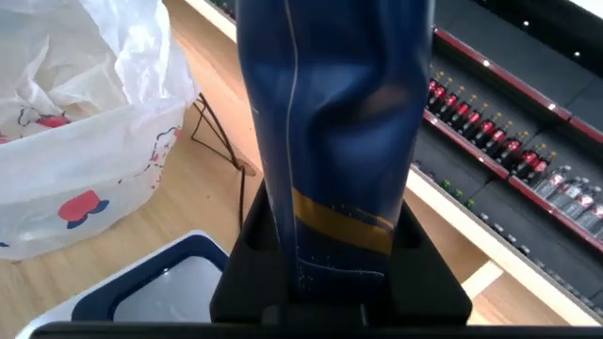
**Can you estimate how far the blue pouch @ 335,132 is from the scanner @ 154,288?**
15 centimetres

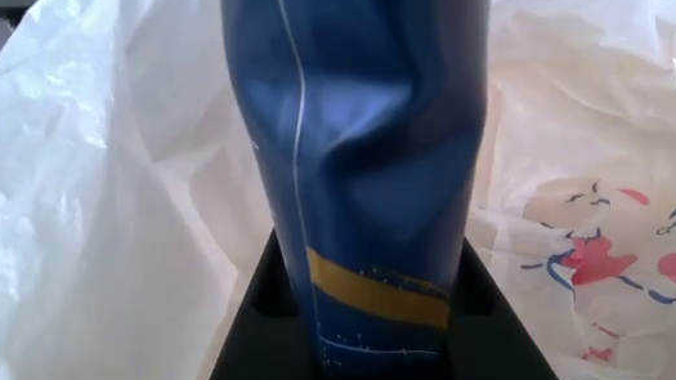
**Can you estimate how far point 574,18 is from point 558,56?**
2 centimetres

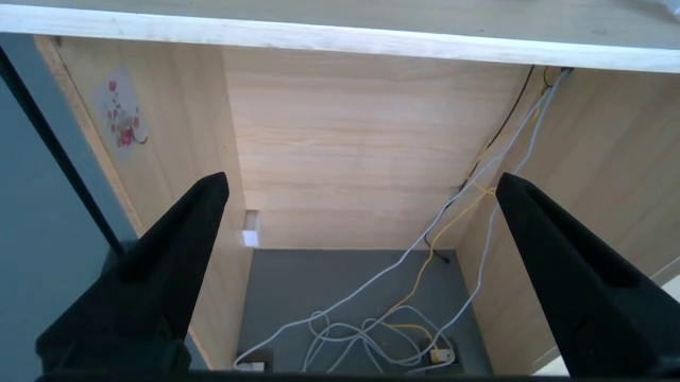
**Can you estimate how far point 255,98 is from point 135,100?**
47 centimetres

